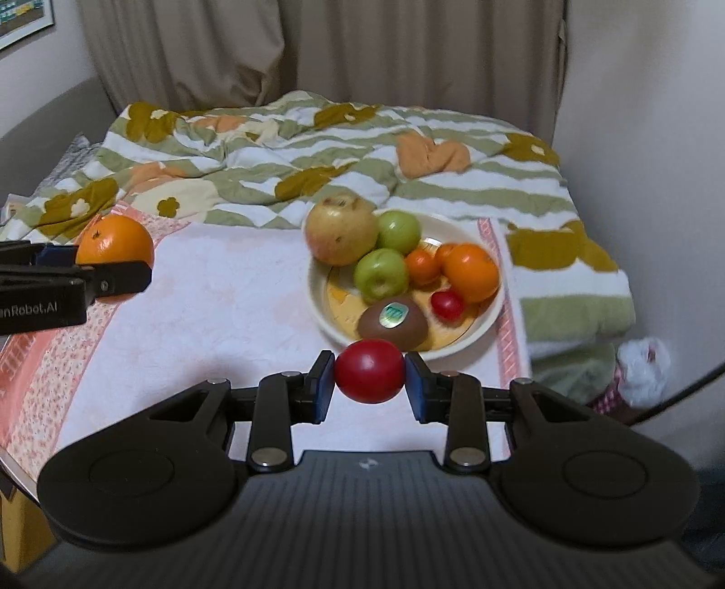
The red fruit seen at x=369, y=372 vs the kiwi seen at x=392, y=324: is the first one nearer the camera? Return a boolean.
True

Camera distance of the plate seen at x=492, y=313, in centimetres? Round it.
The camera is 30 centimeters from the plate seen at x=492, y=313.

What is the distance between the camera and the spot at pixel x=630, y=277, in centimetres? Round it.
It's 70 centimeters away.

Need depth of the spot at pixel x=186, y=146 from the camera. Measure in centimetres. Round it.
That's 96 centimeters.

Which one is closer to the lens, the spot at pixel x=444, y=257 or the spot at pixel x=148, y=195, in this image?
The spot at pixel x=444, y=257 is in front.

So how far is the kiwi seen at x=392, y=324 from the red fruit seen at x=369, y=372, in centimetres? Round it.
Looks like 15 centimeters.

